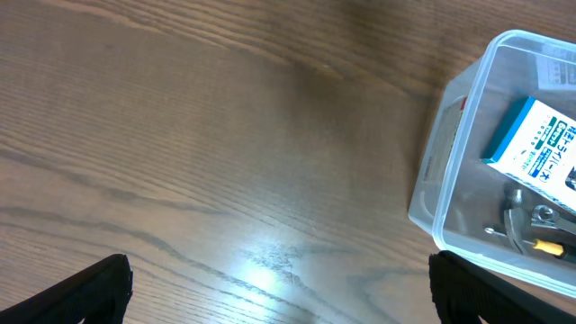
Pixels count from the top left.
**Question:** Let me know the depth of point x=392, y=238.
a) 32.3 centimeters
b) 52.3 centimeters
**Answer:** a

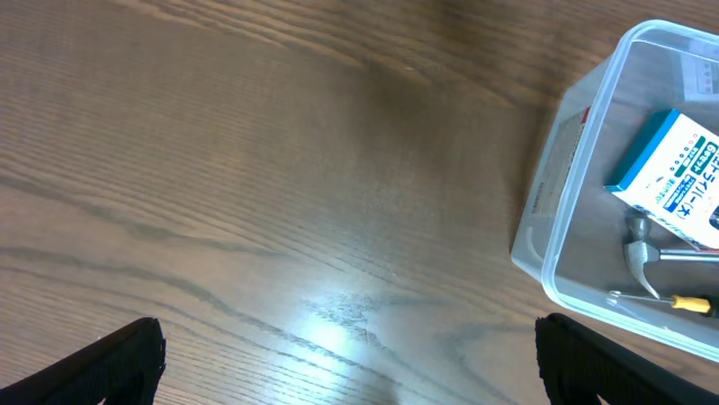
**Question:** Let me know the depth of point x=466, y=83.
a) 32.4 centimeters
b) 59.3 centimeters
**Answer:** a

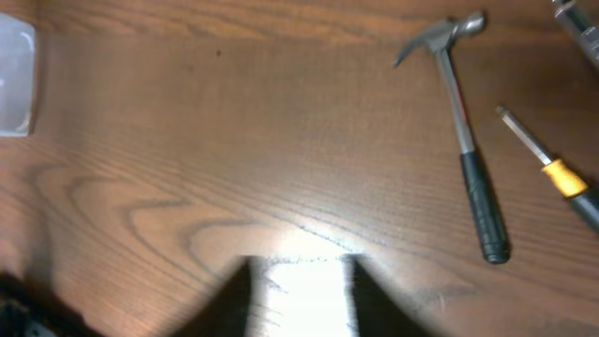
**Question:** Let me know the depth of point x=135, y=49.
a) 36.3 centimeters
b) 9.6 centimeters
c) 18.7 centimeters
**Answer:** a

